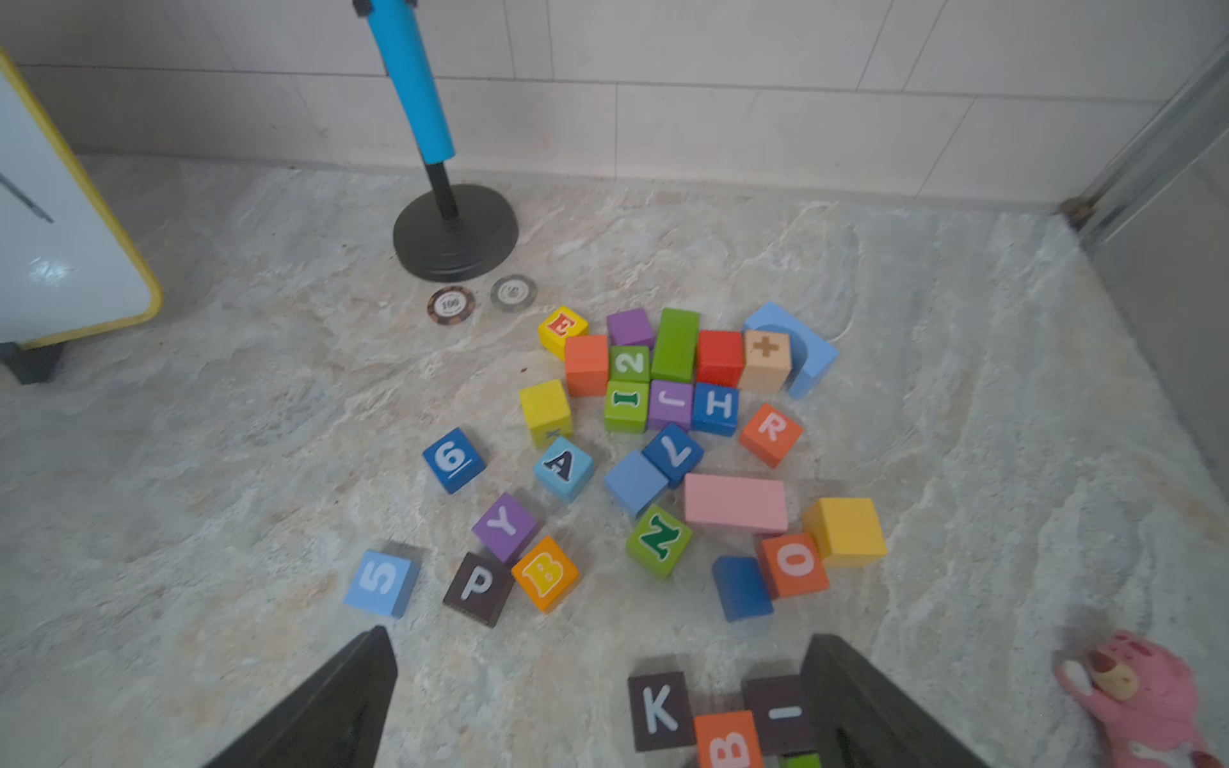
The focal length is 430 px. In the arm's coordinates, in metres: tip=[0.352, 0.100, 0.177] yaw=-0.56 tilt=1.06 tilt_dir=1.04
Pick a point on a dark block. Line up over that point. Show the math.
Dark block: pixel (659, 692)
Going straight down, the gripper lands at: (611, 694)
Offset right in the picture ≈ 0.025 m
Offset up in the picture ≈ 0.000 m
Picture right, in the arm's axes = (cos(yaw), sin(yaw)) = (cos(-0.56), sin(-0.56)) = (0.847, -0.531)
Picture up, in the arm's axes = (-sin(yaw), cos(yaw)) = (0.531, 0.847)
Move = offset right × picture right + offset up × picture up = 0.025 × (0.847, -0.531) + 0.000 × (0.531, 0.847) = (0.021, -0.013) m
Goal = tip + move = (0.352, 0.100) + (0.021, -0.013) = (0.373, 0.087) m
Distance to move = √(0.021² + (-0.013)²) = 0.025 m
Lined up already (within 0.02 m)? 0.025 ≥ 0.02, so no
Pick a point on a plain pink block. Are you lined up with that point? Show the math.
Plain pink block: pixel (727, 502)
Going straight down, the gripper lands at: (611, 694)
Offset right in the picture ≈ 0.072 m
Offset up in the picture ≈ 0.094 m
Picture right, in the arm's axes = (cos(yaw), sin(yaw)) = (cos(-0.56), sin(-0.56)) = (0.847, -0.531)
Picture up, in the arm's axes = (-sin(yaw), cos(yaw)) = (0.531, 0.847)
Move = offset right × picture right + offset up × picture up = 0.072 × (0.847, -0.531) + 0.094 × (0.531, 0.847) = (0.111, 0.041) m
Goal = tip + move = (0.352, 0.100) + (0.111, 0.041) = (0.463, 0.141) m
Distance to move = √(0.111² + 0.041²) = 0.118 m
Lined up (within 0.02 m)? 0.118 ≥ 0.02, so no
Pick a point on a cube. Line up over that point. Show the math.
Cube: pixel (454, 459)
Going straight down, the gripper lands at: (611, 694)
Offset right in the picture ≈ -0.104 m
Offset up in the picture ≈ 0.123 m
Picture right, in the arm's axes = (cos(yaw), sin(yaw)) = (cos(-0.56), sin(-0.56)) = (0.847, -0.531)
Picture up, in the arm's axes = (-sin(yaw), cos(yaw)) = (0.531, 0.847)
Move = offset right × picture right + offset up × picture up = -0.104 × (0.847, -0.531) + 0.123 × (0.531, 0.847) = (-0.023, 0.159) m
Goal = tip + move = (0.352, 0.100) + (-0.023, 0.159) = (0.329, 0.259) m
Distance to move = √((-0.023)² + 0.159²) = 0.161 m
Lined up already (within 0.02 m)? 0.161 ≥ 0.02, so no
